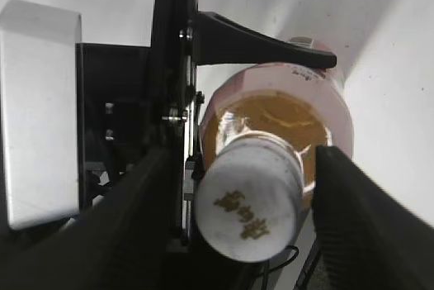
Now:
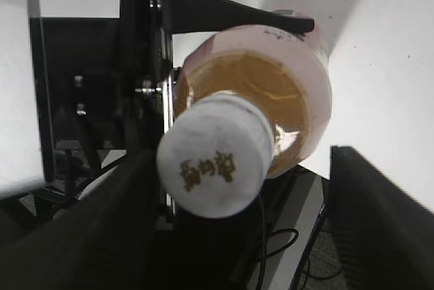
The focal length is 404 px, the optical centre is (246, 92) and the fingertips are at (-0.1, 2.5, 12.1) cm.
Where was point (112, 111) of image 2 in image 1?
[140, 138]
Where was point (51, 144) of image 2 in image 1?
[85, 173]
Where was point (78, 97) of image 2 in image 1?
[108, 123]
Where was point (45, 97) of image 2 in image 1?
[81, 127]
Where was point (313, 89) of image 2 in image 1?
[338, 130]
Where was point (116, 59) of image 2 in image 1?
[146, 87]
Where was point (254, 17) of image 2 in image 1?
[281, 53]
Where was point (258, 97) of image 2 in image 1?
[287, 136]
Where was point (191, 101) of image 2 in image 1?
[221, 137]
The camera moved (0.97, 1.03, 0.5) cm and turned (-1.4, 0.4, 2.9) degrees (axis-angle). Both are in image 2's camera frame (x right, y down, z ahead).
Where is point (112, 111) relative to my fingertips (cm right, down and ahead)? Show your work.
Match in image 1: (140, 138)
Lens distortion: small
Corrected for the turn = (140, 138) rotated by (1.4, -0.4, -2.9) degrees = (139, 133)
Shift in x = 139 - 112 = 27 px
Pixels from centre = 139 - 246 = -107 px
Depth = (focal length · move right - pixels from centre · move ahead) / shift = (404 · 0.97 - (-107) · 0.5) / 27 = (391.88 - (-53.5)) / 27 = 445.38 / 27 = 16.5 cm
Right of the camera = (x - centre x) · depth / focal length = (112 - 246) · 16.5 / 404 = -5.5 cm
Down from the camera = (y - centre y) · depth / focal length = (111 - 92) · 16.5 / 404 = 0.8 cm
From the fingertips = (right, down, depth) - fingertips = (-5.5, 0.8, 16.5) - (-0.1, 2.5, 12.1) = (-5.4, -1.7, 4.4) cm
Is that point where the fingertips would close? no
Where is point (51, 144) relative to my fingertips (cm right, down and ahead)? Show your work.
Match in image 1: (85, 173)
Lens distortion: small
Corrected for the turn = (85, 173) rotated by (1.4, -0.4, -2.9) degrees = (87, 171)
Shift in x = 87 - 51 = 36 px
Pixels from centre = 87 - 246 = -159 px
Depth = (focal length · move right - pixels from centre · move ahead) / shift = (404 · 0.97 - (-159) · 0.5) / 36 = (391.88 - (-79.5)) / 36 = 471.38 / 36 = 13.1 cm
Right of the camera = (x - centre x) · depth / focal length = (51 - 246) · 13.1 / 404 = -6.3 cm
Down from the camera = (y - centre y) · depth / focal length = (144 - 92) · 13.1 / 404 = 1.7 cm
From the fingertips = (right, down, depth) - fingertips = (-6.3, 1.7, 13.1) - (-0.1, 2.5, 12.1) = (-6.2, -0.8, 1.0) cm
Is that point where the fingertips would close? no
